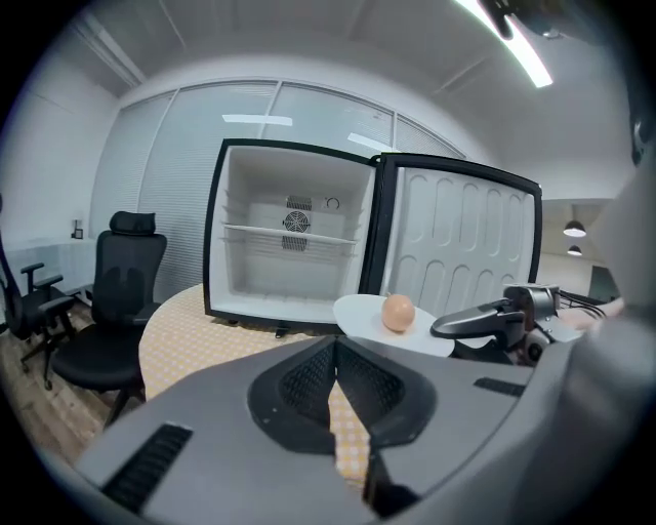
The distance from the camera to the spot at pixel column 194, row 269 is 96.1 centimeters.
Depth comparison of the spot at pixel column 460, row 279 and the spot at pixel column 337, row 195: the farther is the spot at pixel column 337, row 195.
The estimated depth of the spot at pixel column 202, row 152 from the camera is 86.3 centimeters.
Measured point to point, the spot at pixel column 460, row 279 and the spot at pixel column 202, row 152 are 168.9 centimeters apart.
